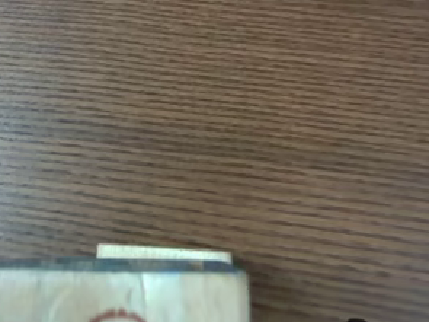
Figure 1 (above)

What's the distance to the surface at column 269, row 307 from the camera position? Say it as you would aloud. Five inches.
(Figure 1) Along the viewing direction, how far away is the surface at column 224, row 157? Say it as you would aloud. Five inches.
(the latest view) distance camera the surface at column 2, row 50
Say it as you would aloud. Six inches.
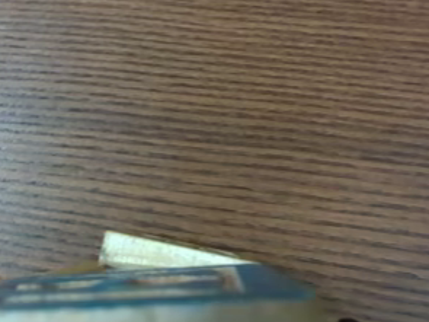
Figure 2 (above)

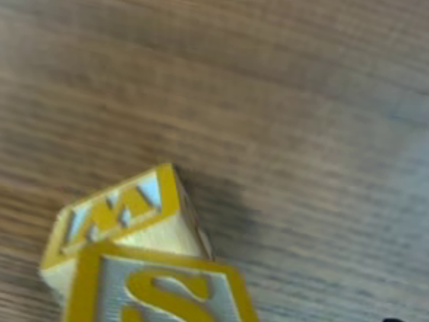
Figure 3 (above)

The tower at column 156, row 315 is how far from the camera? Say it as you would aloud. Three inches.
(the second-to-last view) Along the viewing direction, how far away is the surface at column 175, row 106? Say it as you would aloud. Five inches.
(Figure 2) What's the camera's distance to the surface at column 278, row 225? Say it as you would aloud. Five inches.
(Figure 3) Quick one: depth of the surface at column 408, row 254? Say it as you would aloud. Five inches.
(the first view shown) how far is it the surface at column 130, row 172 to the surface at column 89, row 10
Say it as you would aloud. Two inches.
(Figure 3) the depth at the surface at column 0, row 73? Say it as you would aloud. Four inches.
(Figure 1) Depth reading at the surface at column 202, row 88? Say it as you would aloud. Six inches.
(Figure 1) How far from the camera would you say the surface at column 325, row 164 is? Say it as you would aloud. Five inches.
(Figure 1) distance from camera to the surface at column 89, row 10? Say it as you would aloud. Six inches.
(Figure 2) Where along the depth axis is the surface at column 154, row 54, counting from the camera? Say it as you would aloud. Five inches.
